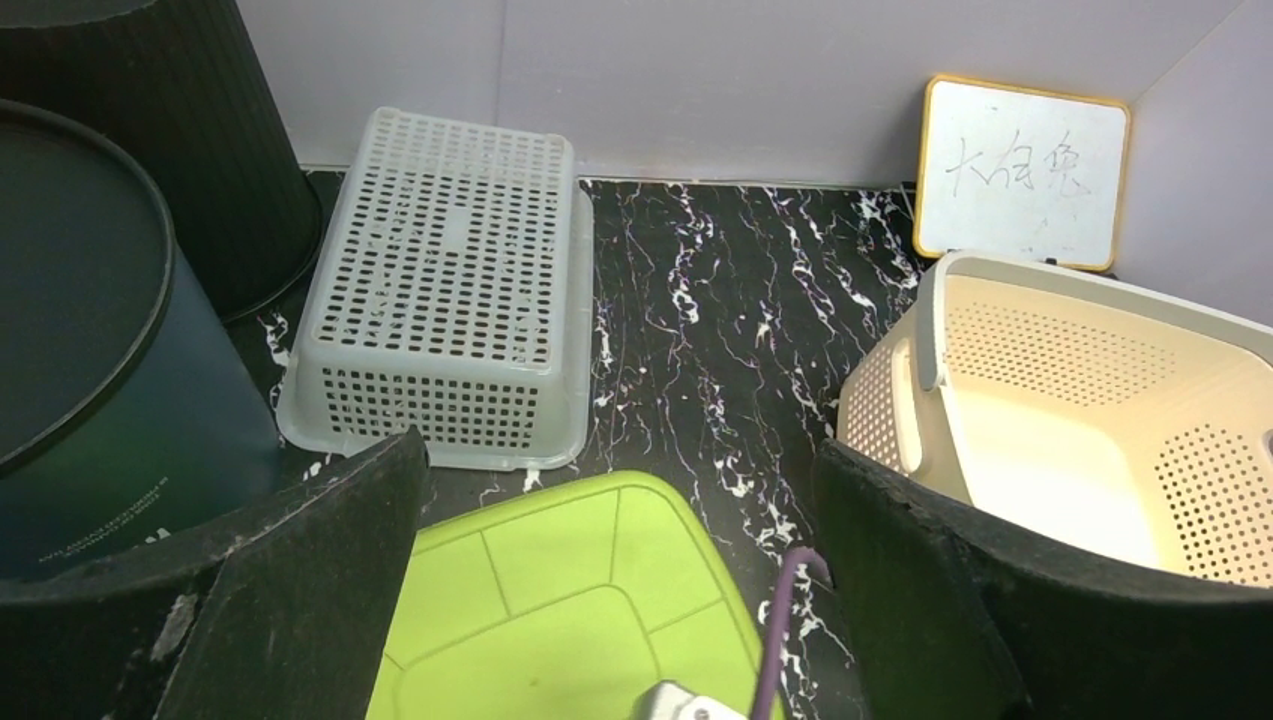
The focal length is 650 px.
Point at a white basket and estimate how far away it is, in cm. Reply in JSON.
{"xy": [443, 336], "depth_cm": 49.9}
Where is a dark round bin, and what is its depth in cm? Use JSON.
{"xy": [138, 438], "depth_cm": 31.4}
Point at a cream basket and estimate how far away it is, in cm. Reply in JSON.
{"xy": [1059, 393], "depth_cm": 67.6}
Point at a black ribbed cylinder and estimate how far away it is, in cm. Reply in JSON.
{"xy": [143, 66], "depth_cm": 38.9}
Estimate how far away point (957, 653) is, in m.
0.09
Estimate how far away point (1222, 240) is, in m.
0.72
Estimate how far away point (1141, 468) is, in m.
0.68
